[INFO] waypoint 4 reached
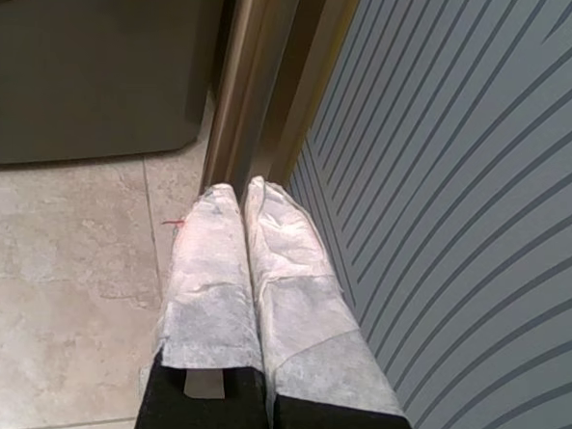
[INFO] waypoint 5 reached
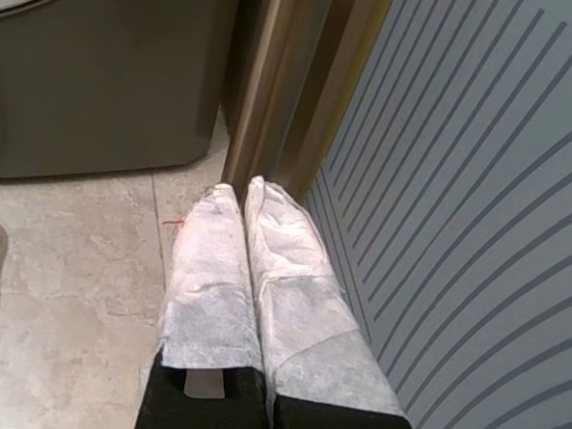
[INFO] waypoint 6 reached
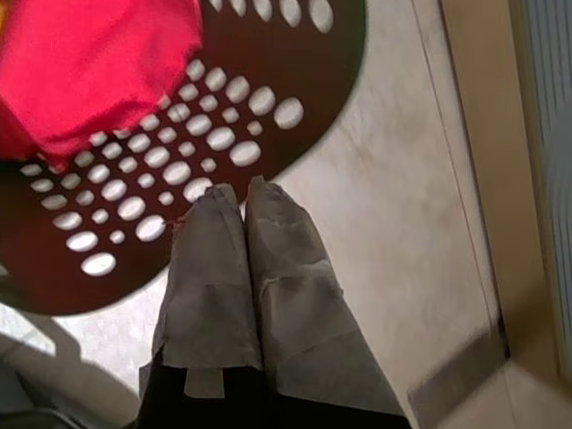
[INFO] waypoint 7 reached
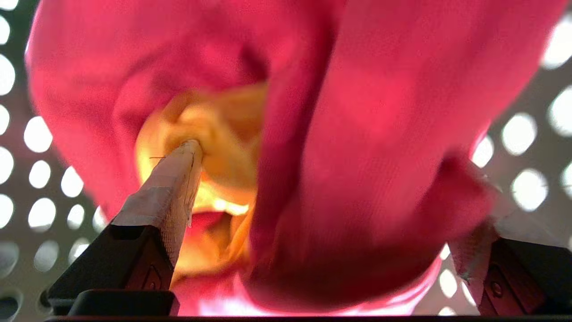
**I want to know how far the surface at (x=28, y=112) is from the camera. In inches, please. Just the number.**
6.8

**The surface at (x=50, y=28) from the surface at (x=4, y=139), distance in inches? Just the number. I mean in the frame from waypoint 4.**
7.4

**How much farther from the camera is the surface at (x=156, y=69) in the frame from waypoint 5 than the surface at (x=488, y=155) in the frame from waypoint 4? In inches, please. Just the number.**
18.8

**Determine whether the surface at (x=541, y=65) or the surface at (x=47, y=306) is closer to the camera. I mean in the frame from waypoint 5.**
surface at (x=541, y=65)

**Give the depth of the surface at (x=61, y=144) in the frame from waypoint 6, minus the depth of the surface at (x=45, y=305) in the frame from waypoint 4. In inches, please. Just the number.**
-11.9

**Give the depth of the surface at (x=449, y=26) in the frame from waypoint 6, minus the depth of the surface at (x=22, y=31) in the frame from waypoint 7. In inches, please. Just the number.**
25.1

